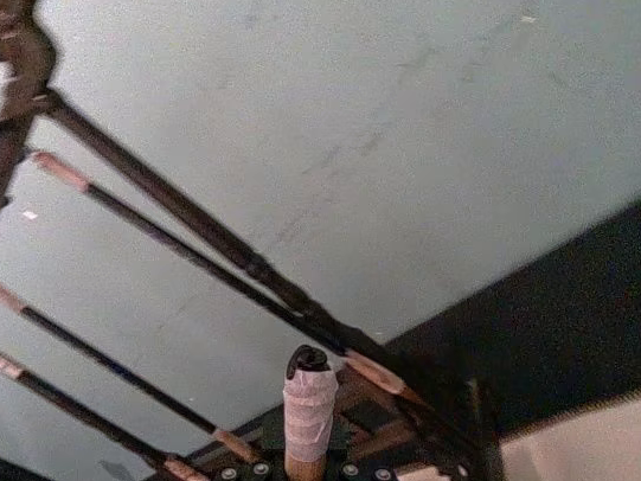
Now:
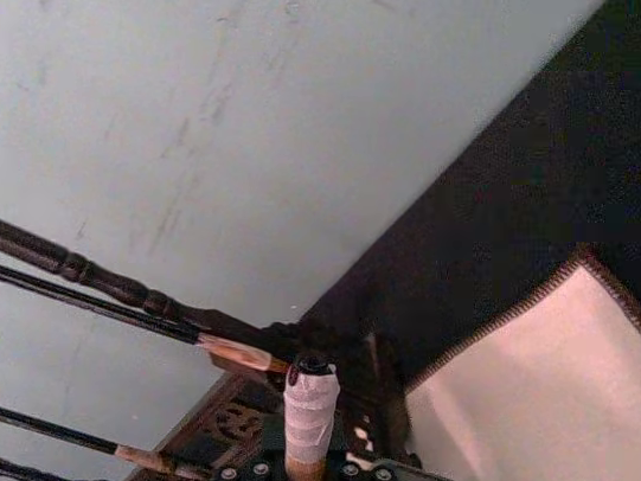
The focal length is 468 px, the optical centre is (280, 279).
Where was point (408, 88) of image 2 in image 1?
[556, 158]
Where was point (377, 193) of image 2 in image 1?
[494, 247]
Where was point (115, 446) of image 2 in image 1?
[213, 427]
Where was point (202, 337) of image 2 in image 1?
[348, 351]
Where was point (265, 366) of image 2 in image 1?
[397, 390]
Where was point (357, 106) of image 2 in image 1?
[502, 165]
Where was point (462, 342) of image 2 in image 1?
[573, 409]
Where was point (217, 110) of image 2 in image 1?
[370, 142]
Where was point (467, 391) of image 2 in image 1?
[573, 456]
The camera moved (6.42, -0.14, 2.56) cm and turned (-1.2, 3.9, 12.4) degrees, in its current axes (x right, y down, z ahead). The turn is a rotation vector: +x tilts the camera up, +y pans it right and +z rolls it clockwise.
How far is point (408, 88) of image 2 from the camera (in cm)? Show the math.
In image 1: (556, 158)
Lens distortion: small
Corrected for the turn = (556, 158) rotated by (1.2, -3.9, -12.4) degrees = (485, 100)
Disparity in x = 485 - 408 = 77 px
Pixels from centre = 485 - 280 = 205 px
Depth = (focal length * move right - pixels from centre * move ahead) / disparity = (468 * 6.42 - 205 * 2.56) / 77 = (3004.56 - 524.8) / 77 = 2479.76 / 77 = 32.2 cm
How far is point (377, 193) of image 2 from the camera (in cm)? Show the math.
In image 1: (494, 247)
Lens distortion: small
Corrected for the turn = (494, 247) rotated by (1.2, -3.9, -12.4) degrees = (445, 197)
Disparity in x = 445 - 377 = 68 px
Pixels from centre = 445 - 280 = 165 px
Depth = (focal length * move right - pixels from centre * move ahead) / disparity = (468 * 6.42 - 165 * 2.56) / 68 = (3004.56 - 422.4) / 68 = 2582.16 / 68 = 38.0 cm
